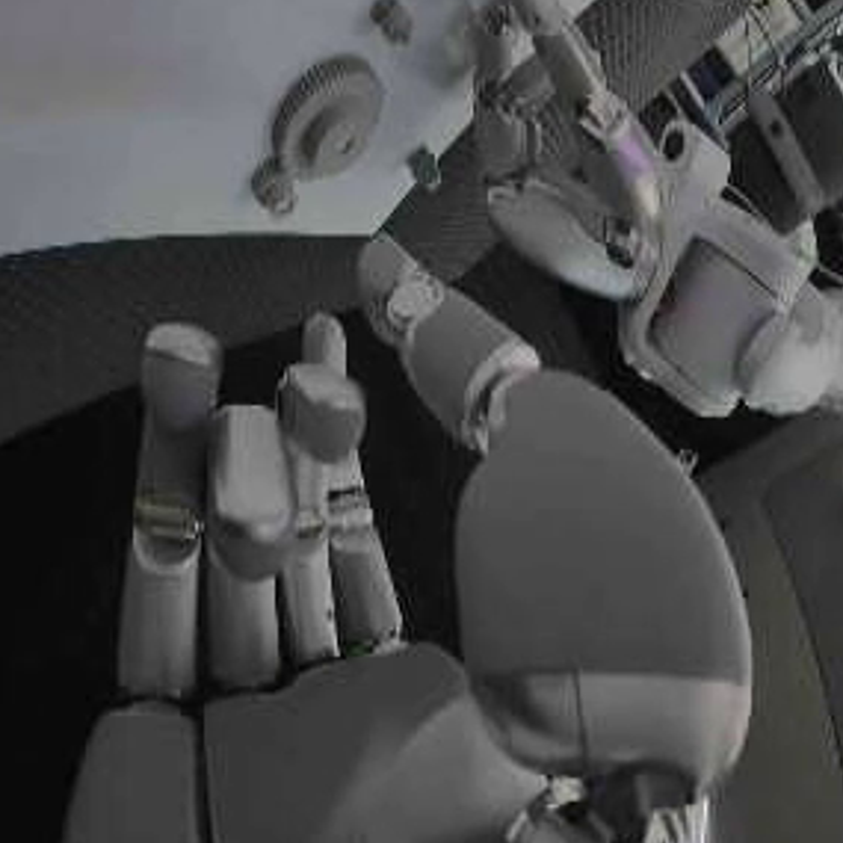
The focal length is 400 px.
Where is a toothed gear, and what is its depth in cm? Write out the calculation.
Position in the image: (326, 122)
Endpoints: (296, 178), (357, 56)
Span in pixels = sqrt((357 - 296)^2 + (178 - 56)^2) = 136 px
True span: about 5.6 cm
Depth = focal length * true span / span in pixels = 400 * 5.6 / 136 = 16.5 cm
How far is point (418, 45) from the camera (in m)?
0.17
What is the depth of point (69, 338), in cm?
16.8
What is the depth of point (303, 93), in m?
0.15
